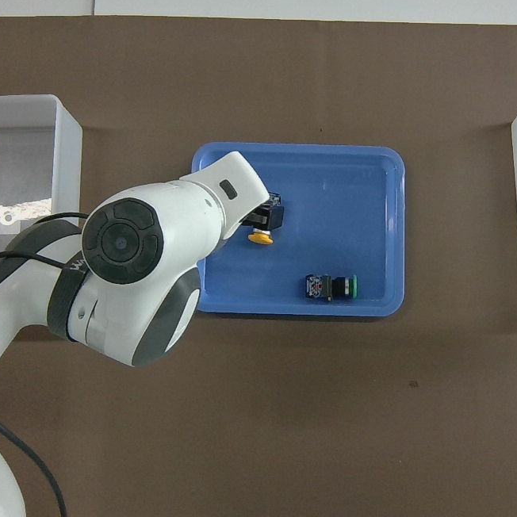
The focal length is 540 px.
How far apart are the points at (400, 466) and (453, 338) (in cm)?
21.3
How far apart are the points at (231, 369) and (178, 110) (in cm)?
43.1
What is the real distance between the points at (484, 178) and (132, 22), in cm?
64.8
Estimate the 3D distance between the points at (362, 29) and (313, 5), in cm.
9.5
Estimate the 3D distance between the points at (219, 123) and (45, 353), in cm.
45.5
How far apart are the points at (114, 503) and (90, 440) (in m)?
0.10
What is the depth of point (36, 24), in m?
0.93
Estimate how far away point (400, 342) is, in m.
0.86
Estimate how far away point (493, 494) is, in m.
0.83
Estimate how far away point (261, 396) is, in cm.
84.8
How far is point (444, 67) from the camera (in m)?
0.93
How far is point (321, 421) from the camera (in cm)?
84.7
